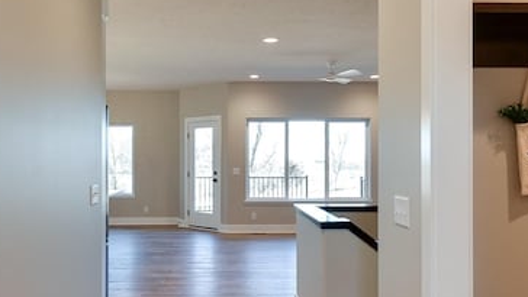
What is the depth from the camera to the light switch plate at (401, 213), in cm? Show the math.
Edge pixels: (401, 195), (402, 227)
Actual size across the view ≈ 13.0 cm
Size in the image = √((402 - 401)² + (227 - 195)²) = 32 px
Focal length ≈ 500 px
Distance from the camera = focal length × actual size / size in the image = 500 × 13.0 / 32 = 203.1 cm
